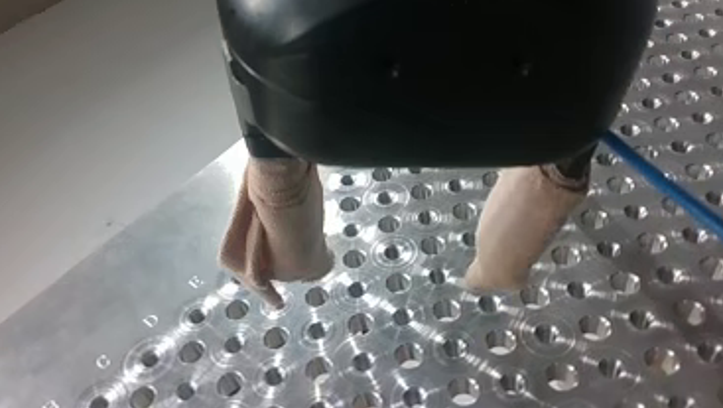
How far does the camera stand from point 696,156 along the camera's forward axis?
0.222m

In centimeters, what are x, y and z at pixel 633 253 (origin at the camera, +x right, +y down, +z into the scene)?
(9.0, 1.6, 19.6)

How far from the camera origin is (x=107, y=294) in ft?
0.732

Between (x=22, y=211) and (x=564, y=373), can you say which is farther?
(x=22, y=211)

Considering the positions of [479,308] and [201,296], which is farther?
[201,296]

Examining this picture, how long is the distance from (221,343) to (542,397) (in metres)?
0.103

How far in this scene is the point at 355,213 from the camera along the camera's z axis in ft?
0.758

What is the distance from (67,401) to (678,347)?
188 mm

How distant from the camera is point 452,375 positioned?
0.579 ft

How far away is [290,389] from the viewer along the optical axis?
0.183 meters

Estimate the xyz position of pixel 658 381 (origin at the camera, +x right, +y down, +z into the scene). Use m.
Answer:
(0.083, 0.049, 0.165)

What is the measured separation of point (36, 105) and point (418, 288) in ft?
5.904

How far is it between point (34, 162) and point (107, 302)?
1.486m

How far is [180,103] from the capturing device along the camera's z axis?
5.245 ft

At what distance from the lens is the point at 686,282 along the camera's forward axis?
0.607ft

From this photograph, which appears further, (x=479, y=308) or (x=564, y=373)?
(x=479, y=308)

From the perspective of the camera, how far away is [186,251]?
232mm
